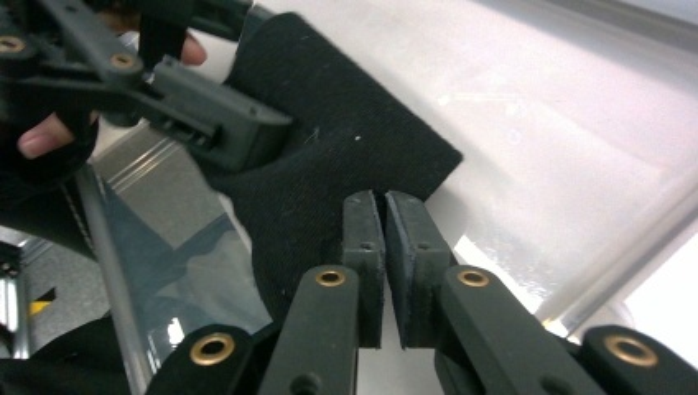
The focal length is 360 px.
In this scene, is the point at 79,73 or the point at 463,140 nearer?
the point at 79,73

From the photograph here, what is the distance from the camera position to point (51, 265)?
1187 mm

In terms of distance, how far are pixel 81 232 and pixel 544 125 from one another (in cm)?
40.7

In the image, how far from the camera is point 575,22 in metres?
0.151

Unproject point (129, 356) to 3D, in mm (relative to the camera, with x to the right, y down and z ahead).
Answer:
(-77, 56, 126)

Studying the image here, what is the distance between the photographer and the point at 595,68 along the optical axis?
13.9 cm

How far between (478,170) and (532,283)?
0.044 meters

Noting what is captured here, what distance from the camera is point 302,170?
102mm

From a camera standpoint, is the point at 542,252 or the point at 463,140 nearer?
the point at 542,252

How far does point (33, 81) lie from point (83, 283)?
128.4 cm

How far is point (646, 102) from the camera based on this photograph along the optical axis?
0.415ft

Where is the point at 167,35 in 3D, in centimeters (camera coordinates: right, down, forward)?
(-7.8, -7.0, 15.3)

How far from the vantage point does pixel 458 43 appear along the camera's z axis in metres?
0.166

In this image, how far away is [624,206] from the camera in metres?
0.112

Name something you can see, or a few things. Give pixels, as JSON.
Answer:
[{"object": "cloth", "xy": [330, 140]}]

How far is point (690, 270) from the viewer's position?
0.330 feet

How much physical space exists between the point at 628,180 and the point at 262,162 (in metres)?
0.117

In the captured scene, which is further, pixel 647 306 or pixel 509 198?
pixel 509 198
